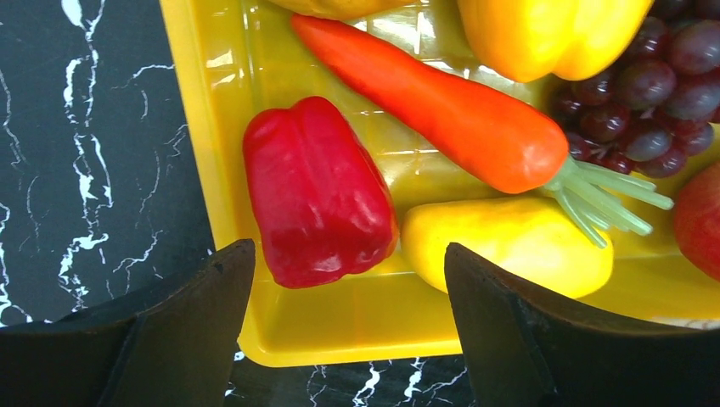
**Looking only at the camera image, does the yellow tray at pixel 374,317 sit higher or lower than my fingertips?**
lower

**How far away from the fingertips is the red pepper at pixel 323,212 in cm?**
~2.0 cm

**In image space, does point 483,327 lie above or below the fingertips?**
below

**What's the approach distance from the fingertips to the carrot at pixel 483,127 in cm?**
~5.0 cm

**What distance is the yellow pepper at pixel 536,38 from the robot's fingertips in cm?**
~11.0 cm

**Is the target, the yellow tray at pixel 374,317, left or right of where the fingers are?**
right

